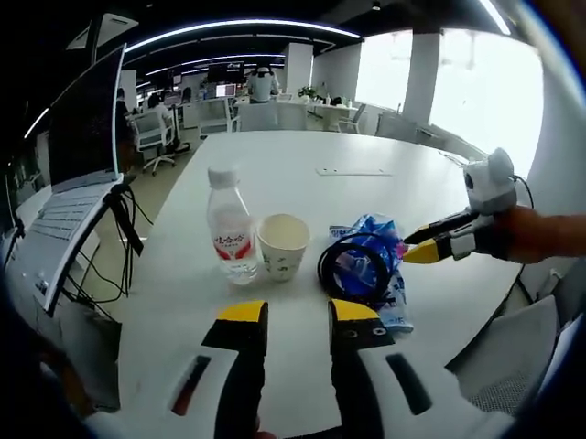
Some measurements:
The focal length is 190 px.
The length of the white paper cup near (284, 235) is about 4in.
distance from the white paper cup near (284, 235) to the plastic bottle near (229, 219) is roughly 4in
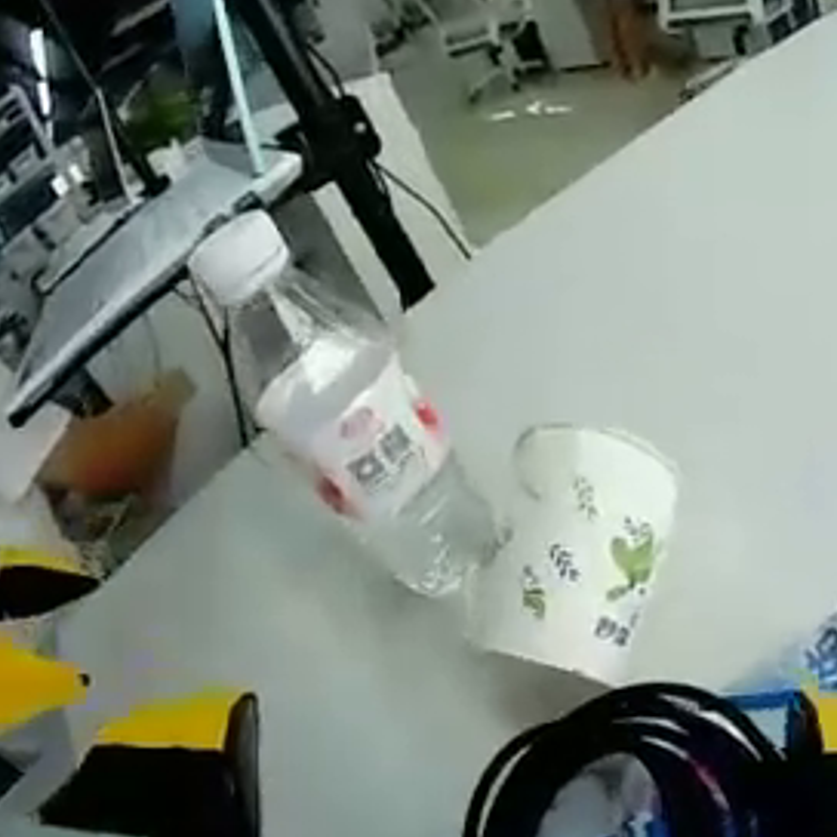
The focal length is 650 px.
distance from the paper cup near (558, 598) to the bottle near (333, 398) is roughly 4in
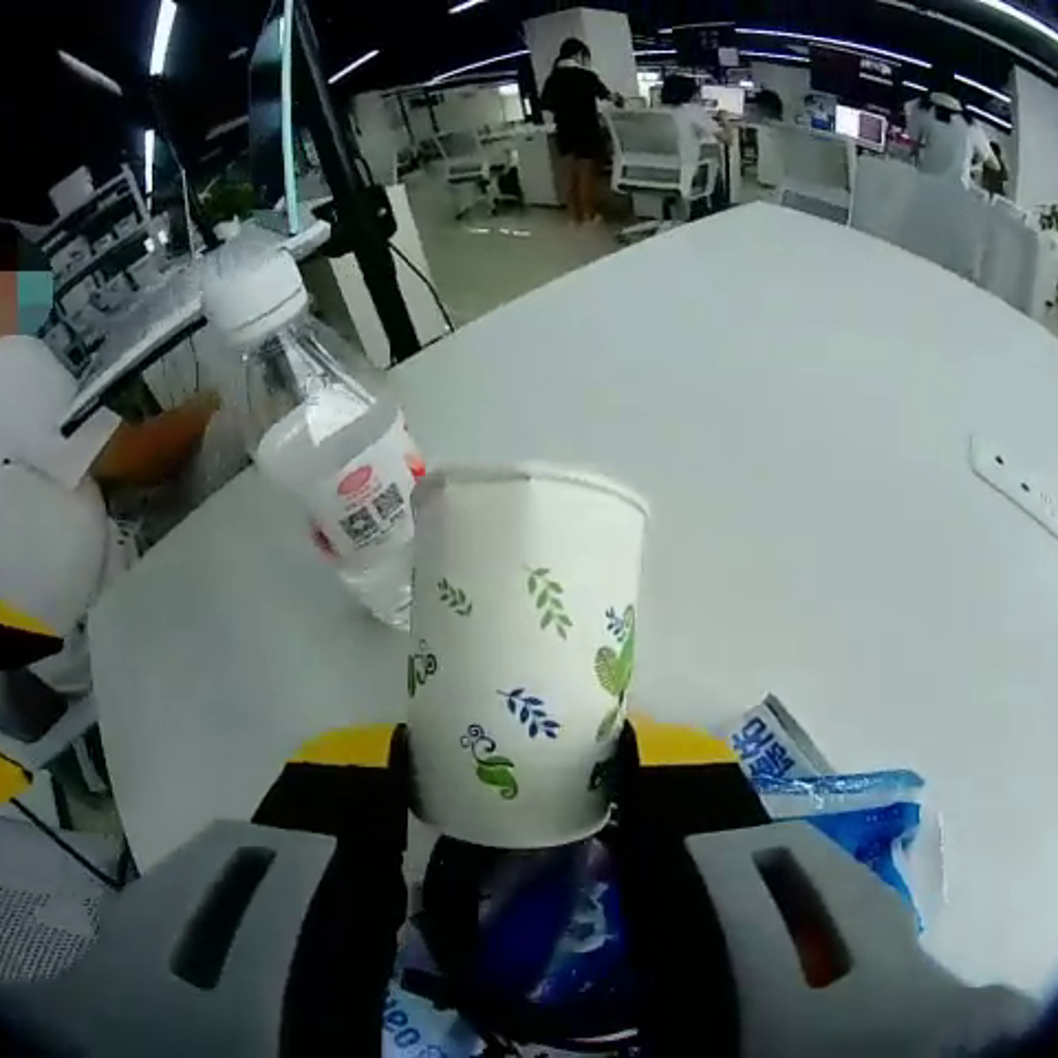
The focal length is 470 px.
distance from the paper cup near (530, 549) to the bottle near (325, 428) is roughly 3in
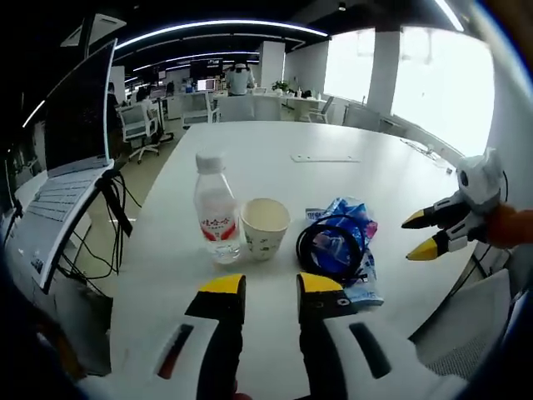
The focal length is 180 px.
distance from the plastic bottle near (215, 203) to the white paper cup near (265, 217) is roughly 4in
